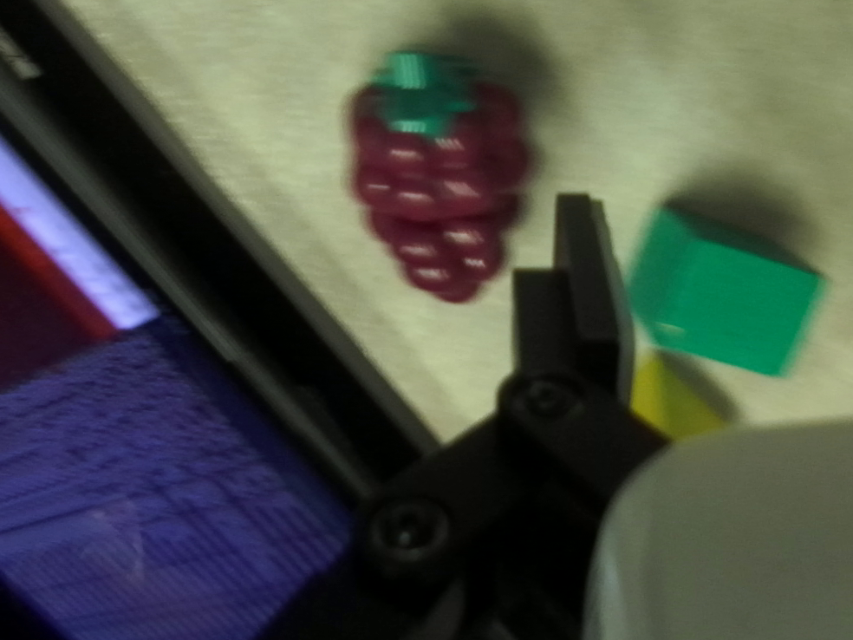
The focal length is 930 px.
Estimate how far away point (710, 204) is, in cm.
27.3
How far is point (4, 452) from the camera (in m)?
0.303
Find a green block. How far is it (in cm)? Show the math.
Location: (721, 291)
Edges: (635, 265), (804, 326)
Apparent size = √((804 − 635)² + (326 − 265)²) = 180 px
True size ≈ 4.8 cm
Distance from the camera = focal length × true size / apparent size = 930 × 4.8 / 180 = 24.8 cm
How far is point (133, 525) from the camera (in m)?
0.304
